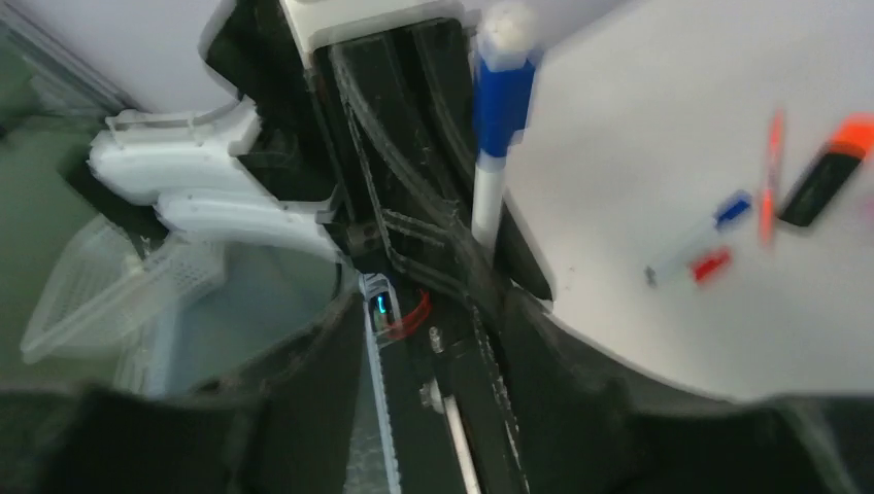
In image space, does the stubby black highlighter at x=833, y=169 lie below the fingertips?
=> no
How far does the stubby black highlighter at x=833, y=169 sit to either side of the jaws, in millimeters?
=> 297 mm right
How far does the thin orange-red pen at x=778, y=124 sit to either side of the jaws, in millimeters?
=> 297 mm right
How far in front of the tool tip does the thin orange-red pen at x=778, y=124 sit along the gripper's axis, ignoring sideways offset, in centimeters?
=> 24.2 cm
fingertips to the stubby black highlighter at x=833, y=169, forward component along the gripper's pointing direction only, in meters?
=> 0.171 m
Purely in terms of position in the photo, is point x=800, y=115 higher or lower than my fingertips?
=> higher
